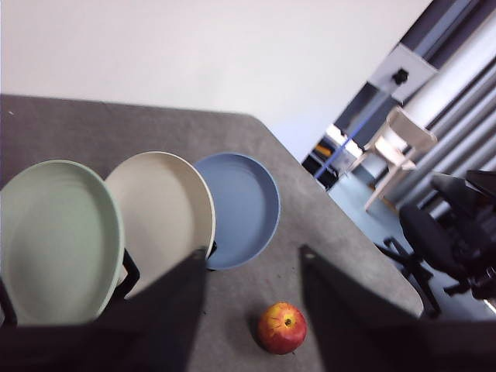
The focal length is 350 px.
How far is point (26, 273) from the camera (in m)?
0.39
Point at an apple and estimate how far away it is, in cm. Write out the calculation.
Position in the image: (281, 325)
Opposite edges: (264, 346), (299, 311)
Apparent size = √((299 − 264)² + (346 − 311)²) = 49 px
True size ≈ 7.4 cm
Distance from the camera = focal length × true size / apparent size = 350 × 7.4 / 49 = 52.9 cm
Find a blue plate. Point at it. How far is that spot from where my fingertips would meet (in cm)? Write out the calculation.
Where the fingertips would meet: pixel (253, 257), depth ≈ 13.3 cm
Blue plate: pixel (243, 189), depth ≈ 59.1 cm
Ahead = object depth − fingertip depth = 59.1 − 13.3 = 45.8 cm
Right of the fingertips ≈ -1.7 cm
Down from the fingertips ≈ -2.2 cm
Straight-line distance = √(ahead² + right² + down²) = √(45.8² + (-1.7)² + (-2.2)²) = 45.9 cm
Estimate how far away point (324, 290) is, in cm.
10.3
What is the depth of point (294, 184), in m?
0.98
